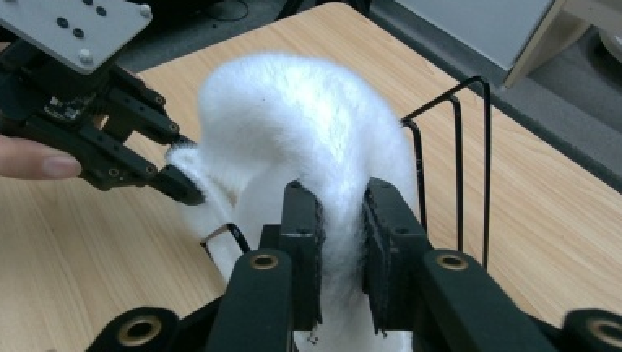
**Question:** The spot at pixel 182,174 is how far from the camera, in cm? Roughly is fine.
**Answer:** I'd say 25 cm.

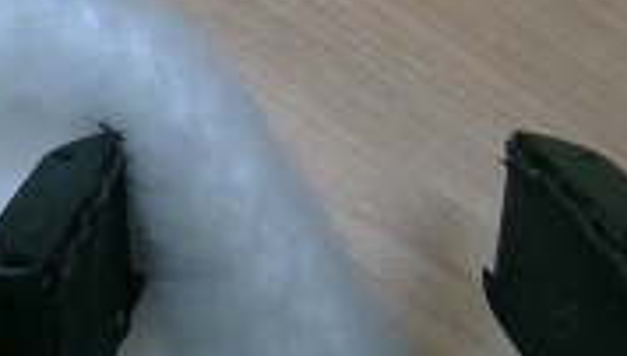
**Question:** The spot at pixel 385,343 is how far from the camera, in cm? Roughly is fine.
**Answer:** I'd say 13 cm.

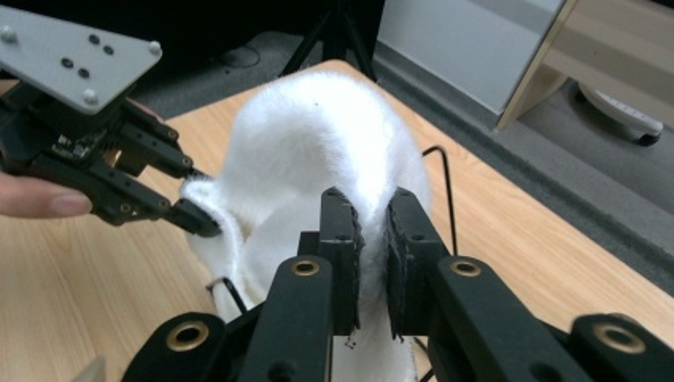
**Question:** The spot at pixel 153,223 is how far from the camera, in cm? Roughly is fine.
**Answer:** I'd say 37 cm.

